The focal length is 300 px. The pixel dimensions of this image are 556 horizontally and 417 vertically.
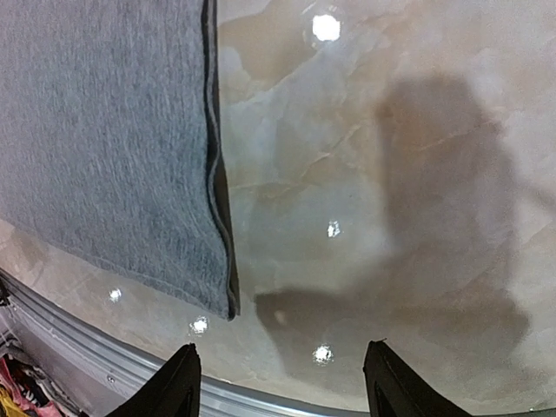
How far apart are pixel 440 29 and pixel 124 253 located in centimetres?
18.2

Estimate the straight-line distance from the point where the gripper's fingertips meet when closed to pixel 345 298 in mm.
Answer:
39

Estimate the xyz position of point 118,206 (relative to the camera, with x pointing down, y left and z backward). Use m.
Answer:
(-0.001, 0.085, -0.142)

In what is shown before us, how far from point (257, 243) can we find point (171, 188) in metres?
0.045

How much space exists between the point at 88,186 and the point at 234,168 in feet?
0.322

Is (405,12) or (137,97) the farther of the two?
(137,97)

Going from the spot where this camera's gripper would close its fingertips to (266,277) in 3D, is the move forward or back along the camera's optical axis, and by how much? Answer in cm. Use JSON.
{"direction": "forward", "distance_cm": 3.4}

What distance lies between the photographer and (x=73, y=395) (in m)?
0.491

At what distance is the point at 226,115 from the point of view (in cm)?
10.3

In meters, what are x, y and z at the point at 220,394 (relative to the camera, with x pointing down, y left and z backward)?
(0.141, 0.044, -0.191)

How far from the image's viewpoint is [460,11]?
64 mm

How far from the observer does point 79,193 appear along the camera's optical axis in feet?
0.494

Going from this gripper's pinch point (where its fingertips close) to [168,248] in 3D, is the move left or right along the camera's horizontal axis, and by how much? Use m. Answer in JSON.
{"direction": "left", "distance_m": 0.056}

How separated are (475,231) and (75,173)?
199mm

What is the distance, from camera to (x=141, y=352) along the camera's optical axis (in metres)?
0.205

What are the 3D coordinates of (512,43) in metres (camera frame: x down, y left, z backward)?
(-0.050, -0.072, -0.062)

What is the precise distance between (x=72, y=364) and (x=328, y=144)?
0.468m

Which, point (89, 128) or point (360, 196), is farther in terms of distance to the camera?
point (89, 128)

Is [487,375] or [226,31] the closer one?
[226,31]

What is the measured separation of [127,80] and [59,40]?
65mm

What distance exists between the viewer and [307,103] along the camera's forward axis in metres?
0.092

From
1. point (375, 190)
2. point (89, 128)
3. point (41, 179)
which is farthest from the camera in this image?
point (41, 179)

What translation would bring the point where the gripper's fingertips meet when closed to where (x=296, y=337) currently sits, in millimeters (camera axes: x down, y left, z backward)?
(11, -8, -44)

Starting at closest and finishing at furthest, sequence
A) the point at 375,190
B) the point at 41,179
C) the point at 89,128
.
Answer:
1. the point at 375,190
2. the point at 89,128
3. the point at 41,179

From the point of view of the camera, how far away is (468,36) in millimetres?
66

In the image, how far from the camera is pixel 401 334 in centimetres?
11.6

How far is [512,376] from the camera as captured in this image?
105 millimetres
